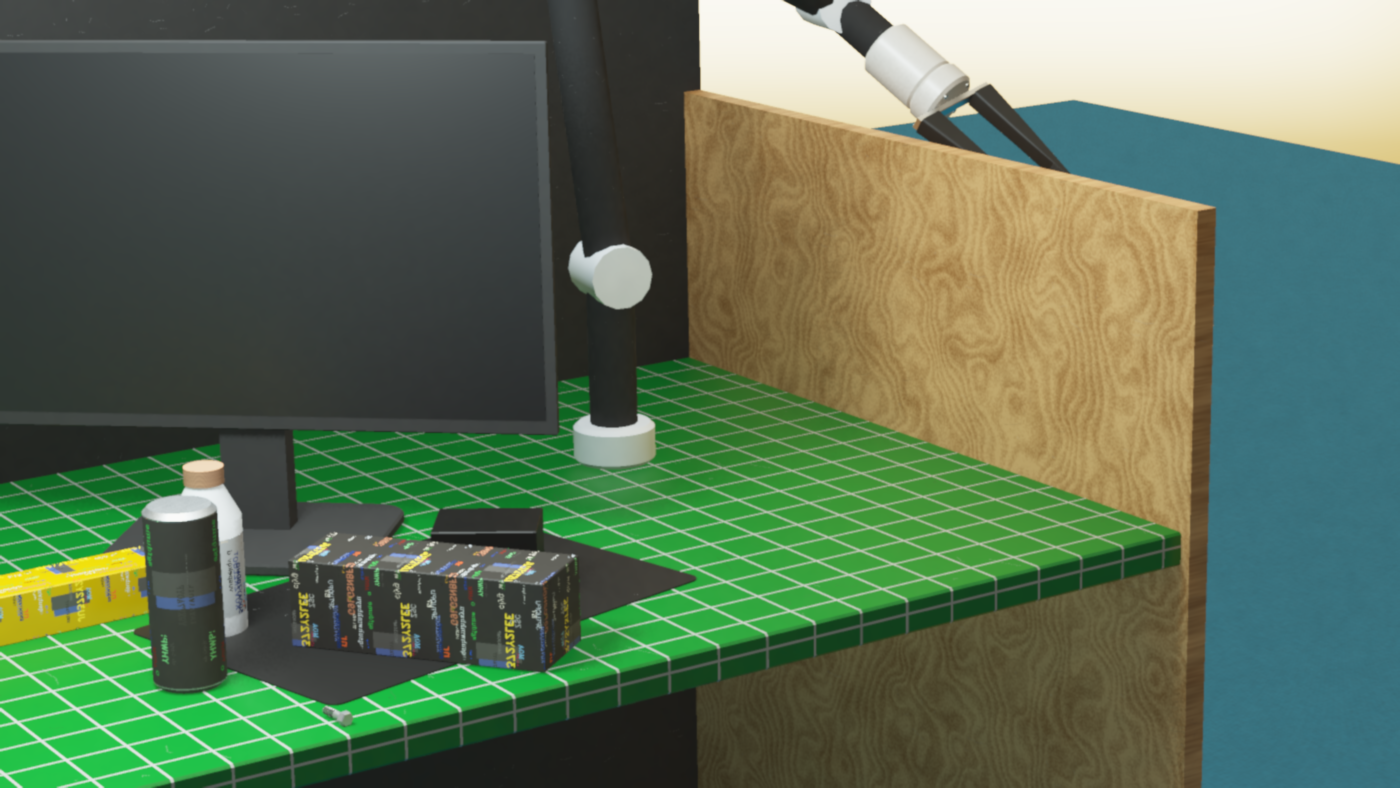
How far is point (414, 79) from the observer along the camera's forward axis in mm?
2413

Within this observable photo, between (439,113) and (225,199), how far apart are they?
7.48 inches

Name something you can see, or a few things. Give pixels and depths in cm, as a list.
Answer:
- monitor [277, 251]: 246.5 cm
- bolt [338, 715]: 213.9 cm

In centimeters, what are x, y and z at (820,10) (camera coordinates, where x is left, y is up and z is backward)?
(-11.4, 36.2, -292.1)

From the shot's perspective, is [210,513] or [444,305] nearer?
[210,513]

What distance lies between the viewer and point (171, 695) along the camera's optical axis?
2201 millimetres

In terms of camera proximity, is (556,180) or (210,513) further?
(556,180)

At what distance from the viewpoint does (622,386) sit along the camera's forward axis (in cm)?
272.3

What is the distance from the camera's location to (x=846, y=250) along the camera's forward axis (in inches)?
112.28

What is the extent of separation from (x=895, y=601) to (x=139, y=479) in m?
0.740

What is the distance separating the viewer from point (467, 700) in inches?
85.85

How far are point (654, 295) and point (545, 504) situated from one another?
0.485m

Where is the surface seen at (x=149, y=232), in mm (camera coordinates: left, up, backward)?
(440, 129, -2476)

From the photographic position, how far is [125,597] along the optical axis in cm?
236.0

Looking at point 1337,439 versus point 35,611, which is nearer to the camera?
point 35,611

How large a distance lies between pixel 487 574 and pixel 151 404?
16.64 inches

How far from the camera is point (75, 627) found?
7.679 feet

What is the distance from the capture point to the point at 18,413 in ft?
8.308
